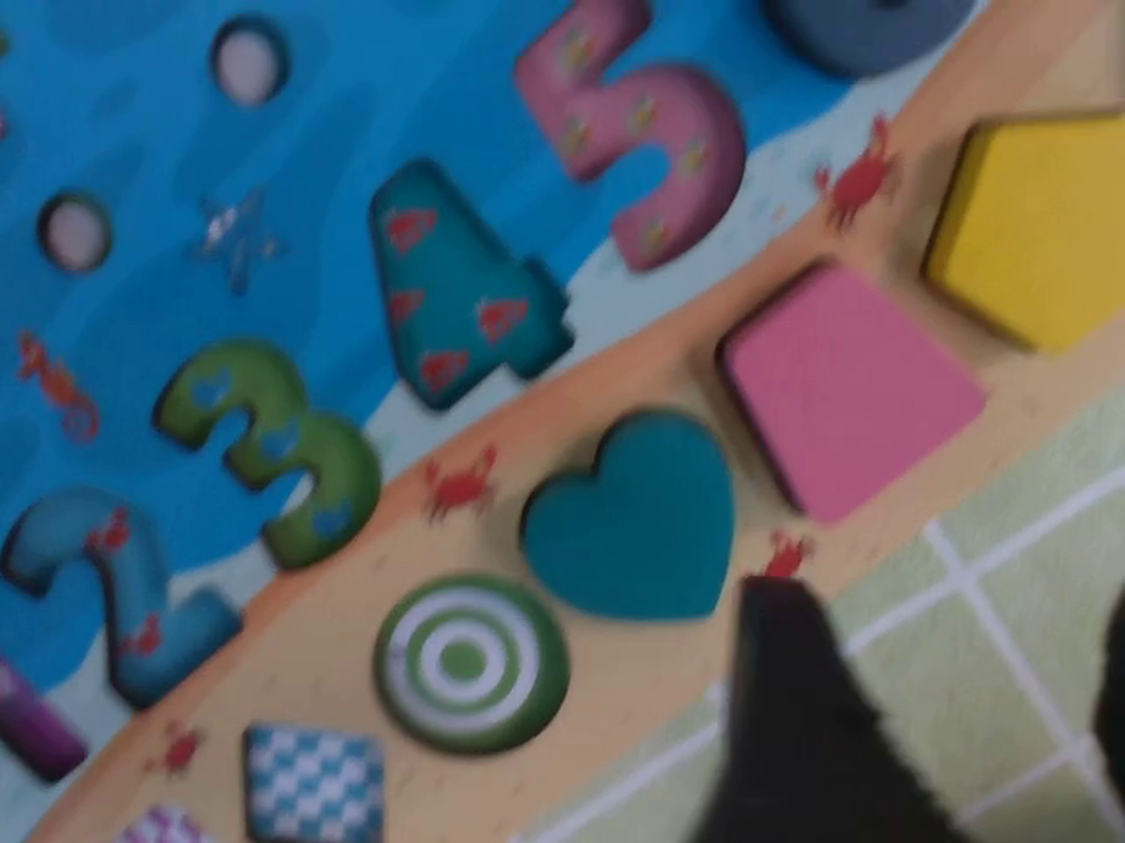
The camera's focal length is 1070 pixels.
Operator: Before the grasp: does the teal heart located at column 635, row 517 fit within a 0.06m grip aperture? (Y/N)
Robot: Y
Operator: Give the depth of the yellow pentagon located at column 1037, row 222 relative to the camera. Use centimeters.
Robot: 16.4cm
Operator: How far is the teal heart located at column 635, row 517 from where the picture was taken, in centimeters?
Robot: 18.0cm
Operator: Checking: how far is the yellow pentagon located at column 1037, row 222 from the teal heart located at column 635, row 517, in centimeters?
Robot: 7.8cm
